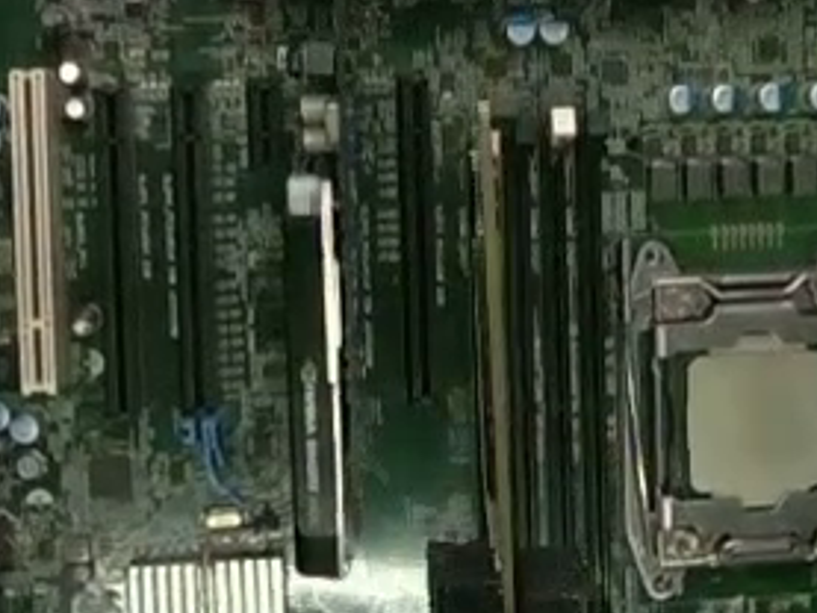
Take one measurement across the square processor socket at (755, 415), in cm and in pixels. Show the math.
Physical span ≈ 8.3 cm
Opposite edges: (750, 274), (762, 562)
Apparent span = √((762 − 750)² + (562 − 274)²) = 288 px
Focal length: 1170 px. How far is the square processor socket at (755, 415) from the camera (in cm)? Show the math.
Depth = focal length × physical span / apparent span = 1170 × 8.3 / 288 = 33.7 cm
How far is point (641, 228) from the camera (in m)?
0.333
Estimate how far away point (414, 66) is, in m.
0.327
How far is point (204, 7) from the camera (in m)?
0.321
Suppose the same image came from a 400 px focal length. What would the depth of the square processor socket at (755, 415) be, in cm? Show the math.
Depth = focal length × physical span / apparent span = 400 × 8.3 / 288 = 11.5 cm
